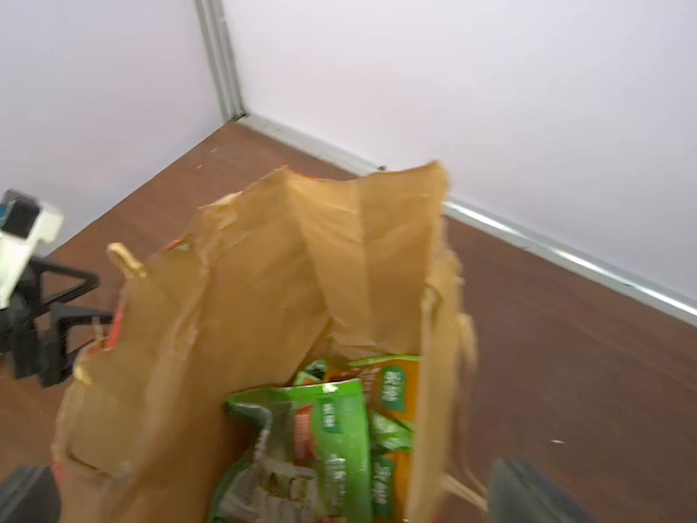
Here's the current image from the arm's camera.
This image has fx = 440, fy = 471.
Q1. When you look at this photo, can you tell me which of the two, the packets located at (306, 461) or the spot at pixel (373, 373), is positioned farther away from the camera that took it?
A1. the spot at pixel (373, 373)

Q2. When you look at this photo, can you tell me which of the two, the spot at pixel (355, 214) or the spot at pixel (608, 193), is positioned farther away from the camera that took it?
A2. the spot at pixel (608, 193)

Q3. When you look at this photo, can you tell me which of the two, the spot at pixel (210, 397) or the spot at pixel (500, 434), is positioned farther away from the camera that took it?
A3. the spot at pixel (500, 434)

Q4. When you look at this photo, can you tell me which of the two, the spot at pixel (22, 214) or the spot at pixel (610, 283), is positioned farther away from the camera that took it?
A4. the spot at pixel (610, 283)

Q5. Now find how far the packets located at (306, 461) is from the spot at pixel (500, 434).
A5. about 7.6 in

